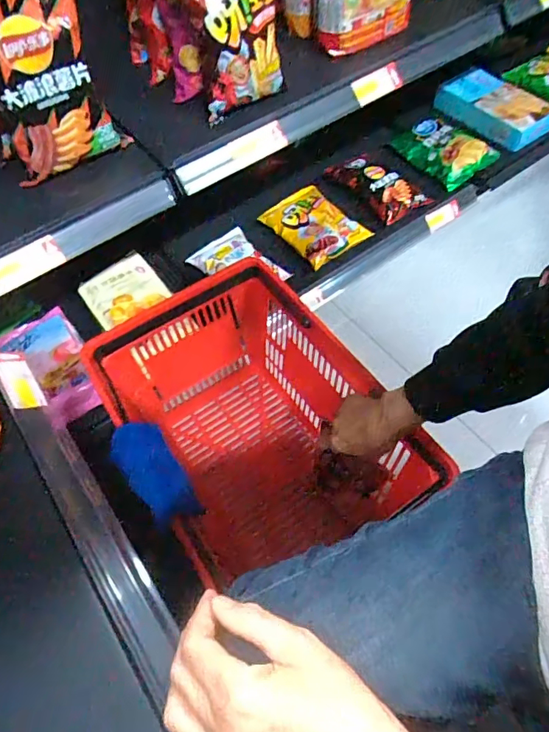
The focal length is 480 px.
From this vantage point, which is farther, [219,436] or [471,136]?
[471,136]

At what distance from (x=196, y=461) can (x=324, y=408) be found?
25.4 centimetres

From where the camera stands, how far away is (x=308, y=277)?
0.944 m

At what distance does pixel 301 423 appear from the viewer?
884 millimetres

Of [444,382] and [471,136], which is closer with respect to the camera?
[444,382]

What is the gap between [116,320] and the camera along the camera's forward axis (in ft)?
2.758

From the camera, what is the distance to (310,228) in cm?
96.6

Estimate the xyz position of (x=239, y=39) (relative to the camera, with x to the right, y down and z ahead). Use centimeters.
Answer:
(-4.6, -43.2, 63.9)

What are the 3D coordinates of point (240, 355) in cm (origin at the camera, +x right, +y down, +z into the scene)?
(-6.4, -2.0, 91.1)

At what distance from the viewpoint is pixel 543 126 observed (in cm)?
110.4

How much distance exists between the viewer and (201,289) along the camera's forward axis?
0.764 meters

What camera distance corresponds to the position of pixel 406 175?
1050 mm

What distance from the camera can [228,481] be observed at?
2.770ft

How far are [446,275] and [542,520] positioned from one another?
0.766 m

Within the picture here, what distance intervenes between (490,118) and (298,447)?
0.882 metres

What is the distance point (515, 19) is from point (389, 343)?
0.638 meters

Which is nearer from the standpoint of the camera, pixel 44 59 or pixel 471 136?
pixel 44 59

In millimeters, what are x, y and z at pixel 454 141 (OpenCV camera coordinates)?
(406, -507, 1088)

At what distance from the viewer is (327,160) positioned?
1049mm

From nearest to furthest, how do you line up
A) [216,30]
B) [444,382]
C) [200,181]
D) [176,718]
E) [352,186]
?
[176,718] → [444,382] → [216,30] → [200,181] → [352,186]

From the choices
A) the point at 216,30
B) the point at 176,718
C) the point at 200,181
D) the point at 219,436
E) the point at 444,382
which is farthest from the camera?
the point at 219,436

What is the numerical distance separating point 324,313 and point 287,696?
78.1 cm

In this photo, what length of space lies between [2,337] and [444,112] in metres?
1.077
